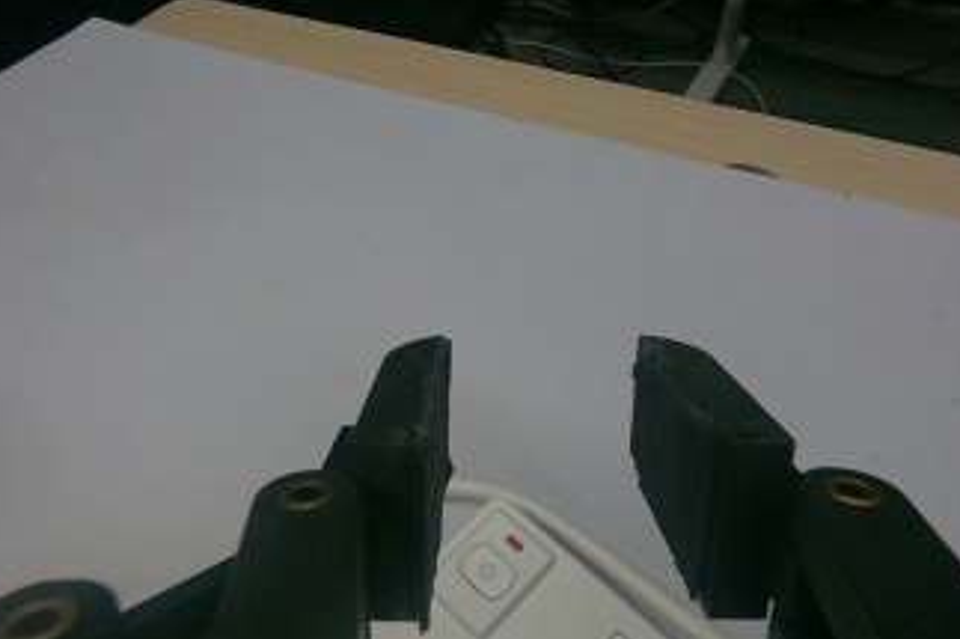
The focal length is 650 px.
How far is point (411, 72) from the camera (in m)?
0.500
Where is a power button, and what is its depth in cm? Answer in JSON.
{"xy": [485, 566], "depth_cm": 22.0}
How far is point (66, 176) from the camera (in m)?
0.413
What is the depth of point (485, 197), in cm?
37.8
